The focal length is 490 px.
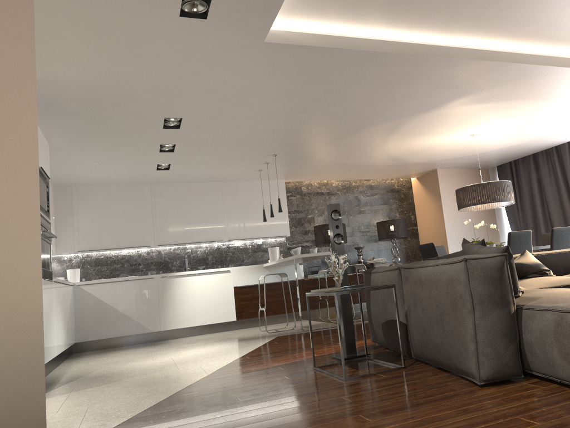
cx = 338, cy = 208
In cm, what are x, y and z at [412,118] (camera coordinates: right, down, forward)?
(93, -113, 612)

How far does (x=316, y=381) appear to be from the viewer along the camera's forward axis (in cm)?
319

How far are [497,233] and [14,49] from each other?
29.9 feet

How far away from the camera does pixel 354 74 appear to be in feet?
15.0

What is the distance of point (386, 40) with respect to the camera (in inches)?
171

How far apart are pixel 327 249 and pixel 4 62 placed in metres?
7.58

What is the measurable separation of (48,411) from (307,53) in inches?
126

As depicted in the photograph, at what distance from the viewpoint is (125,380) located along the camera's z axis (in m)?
4.10

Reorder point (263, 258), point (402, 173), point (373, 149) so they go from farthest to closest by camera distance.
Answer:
point (402, 173) > point (263, 258) > point (373, 149)

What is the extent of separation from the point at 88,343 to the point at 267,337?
2.83 meters

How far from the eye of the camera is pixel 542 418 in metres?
1.97

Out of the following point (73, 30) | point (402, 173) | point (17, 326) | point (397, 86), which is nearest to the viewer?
point (17, 326)

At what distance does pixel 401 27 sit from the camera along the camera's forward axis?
4183mm

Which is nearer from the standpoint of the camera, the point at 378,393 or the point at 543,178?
the point at 378,393

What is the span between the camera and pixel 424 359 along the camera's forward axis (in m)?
3.31

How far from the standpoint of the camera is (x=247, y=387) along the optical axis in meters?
3.24

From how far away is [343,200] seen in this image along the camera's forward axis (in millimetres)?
9662

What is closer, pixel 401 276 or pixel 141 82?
pixel 401 276

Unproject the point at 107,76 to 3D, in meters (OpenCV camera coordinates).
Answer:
(-1.92, -1.10, 4.05)

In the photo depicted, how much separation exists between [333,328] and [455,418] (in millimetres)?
4363

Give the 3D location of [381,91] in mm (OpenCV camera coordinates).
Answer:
(440, -1221, 5095)

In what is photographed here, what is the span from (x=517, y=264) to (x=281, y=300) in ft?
15.2

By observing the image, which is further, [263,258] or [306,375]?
[263,258]
